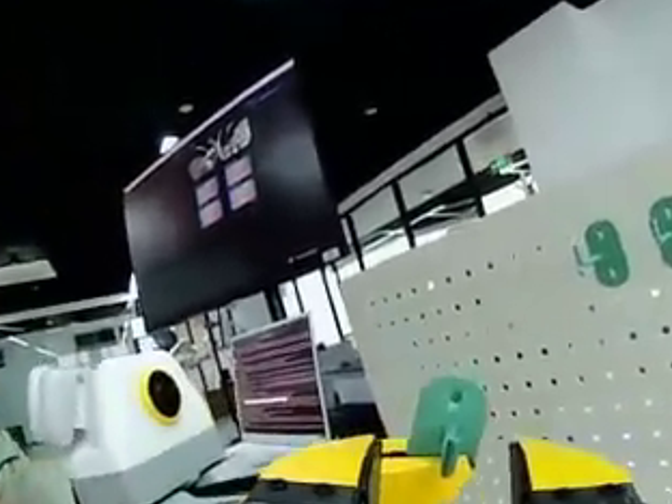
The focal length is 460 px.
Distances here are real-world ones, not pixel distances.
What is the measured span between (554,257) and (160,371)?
262 mm

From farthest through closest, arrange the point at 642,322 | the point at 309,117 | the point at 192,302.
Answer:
1. the point at 192,302
2. the point at 309,117
3. the point at 642,322

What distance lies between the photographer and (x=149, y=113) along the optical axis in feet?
9.793

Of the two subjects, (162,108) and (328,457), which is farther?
(162,108)

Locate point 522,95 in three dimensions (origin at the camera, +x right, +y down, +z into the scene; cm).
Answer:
(125.5, -108.6, 282.1)

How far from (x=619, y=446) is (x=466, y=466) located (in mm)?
212

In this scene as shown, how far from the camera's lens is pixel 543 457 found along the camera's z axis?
0.298 feet

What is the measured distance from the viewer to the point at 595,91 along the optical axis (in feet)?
7.798

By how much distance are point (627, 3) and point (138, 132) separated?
3488 millimetres

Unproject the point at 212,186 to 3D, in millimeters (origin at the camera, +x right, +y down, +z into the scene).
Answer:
(-241, -122, 850)

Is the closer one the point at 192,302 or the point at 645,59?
the point at 192,302

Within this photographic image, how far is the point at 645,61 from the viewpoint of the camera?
6.773 ft

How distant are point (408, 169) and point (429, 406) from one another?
4531 mm

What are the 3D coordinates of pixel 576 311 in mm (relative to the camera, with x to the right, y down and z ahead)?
(167, 44, 287)

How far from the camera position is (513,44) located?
2817 millimetres

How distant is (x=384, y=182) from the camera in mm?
4848

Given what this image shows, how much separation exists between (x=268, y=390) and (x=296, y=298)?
4.654 m

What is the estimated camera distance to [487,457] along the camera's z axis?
38.8cm

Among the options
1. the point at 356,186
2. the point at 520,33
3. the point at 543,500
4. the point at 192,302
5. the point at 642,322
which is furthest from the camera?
the point at 356,186

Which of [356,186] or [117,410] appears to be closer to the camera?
[117,410]

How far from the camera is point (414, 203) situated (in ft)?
15.364

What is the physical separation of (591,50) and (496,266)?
278.6 centimetres

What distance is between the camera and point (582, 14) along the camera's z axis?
234.1 centimetres
